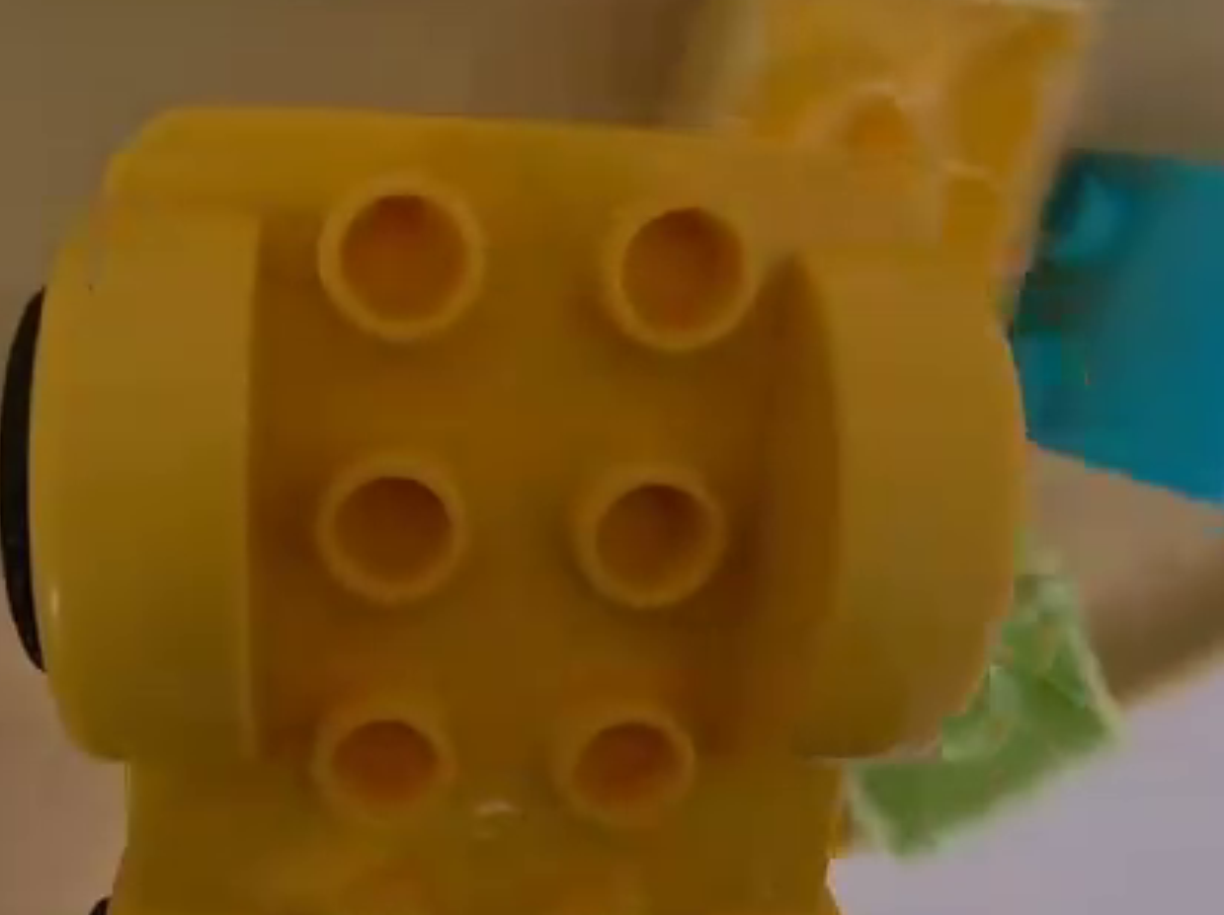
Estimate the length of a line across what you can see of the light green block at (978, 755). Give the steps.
True span ≈ 3.4 cm
Endpoints: (894, 852), (1085, 633)
Span in pixels = √((1085 − 894)² + (852 − 633)²) = 291 px
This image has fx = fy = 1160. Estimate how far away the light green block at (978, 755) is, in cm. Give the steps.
Depth = focal length × true span / span in pixels = 1160 × 3.4 / 291 = 13.6 cm
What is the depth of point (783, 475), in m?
0.070
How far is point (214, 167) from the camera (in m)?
0.068
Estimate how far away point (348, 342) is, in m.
0.069
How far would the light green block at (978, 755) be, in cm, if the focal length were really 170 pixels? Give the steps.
Depth = focal length × true span / span in pixels = 170 × 3.4 / 291 = 2.0 cm
